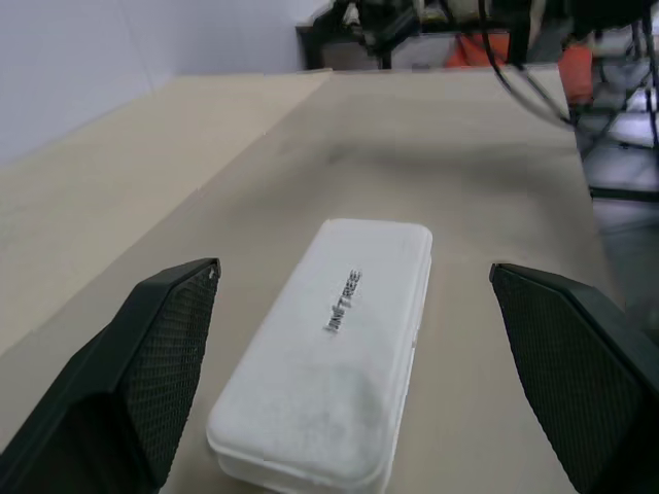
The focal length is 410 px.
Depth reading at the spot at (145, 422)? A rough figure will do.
Maybe 6 centimeters.
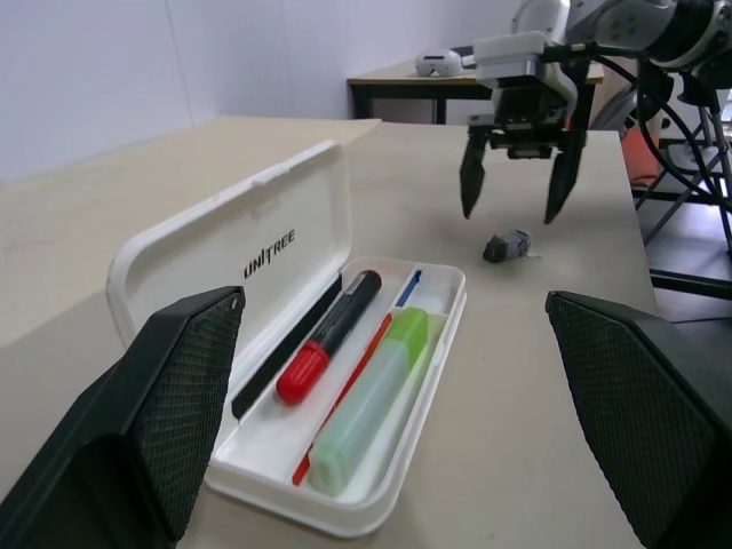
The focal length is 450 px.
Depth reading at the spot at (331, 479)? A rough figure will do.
Maybe 18 centimeters.
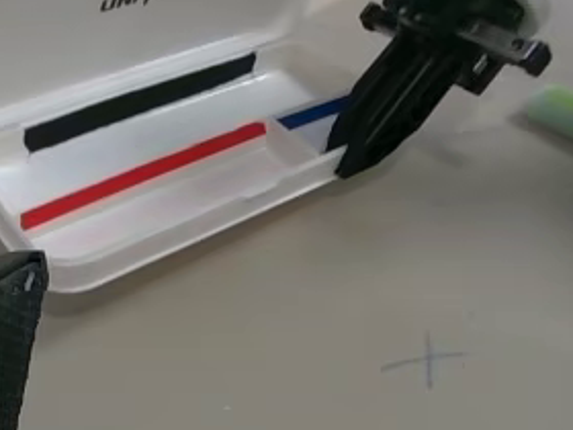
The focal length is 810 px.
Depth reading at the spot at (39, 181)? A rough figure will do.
Maybe 37 centimeters.
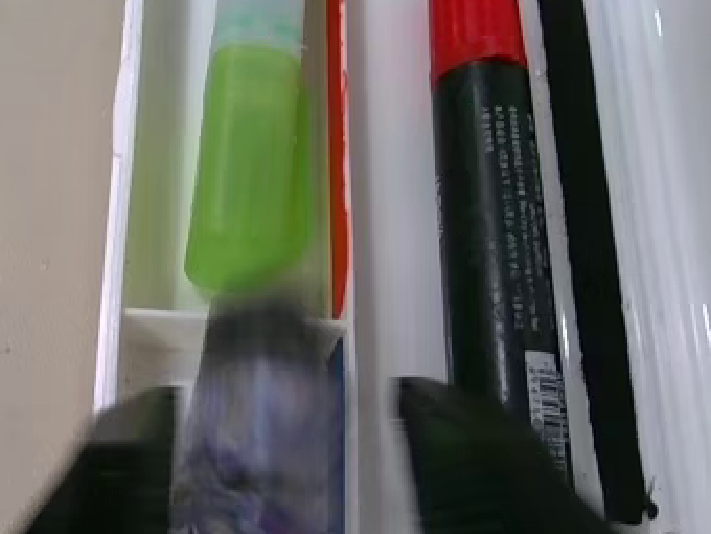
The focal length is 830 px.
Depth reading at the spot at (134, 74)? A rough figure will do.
Maybe 17 centimeters.
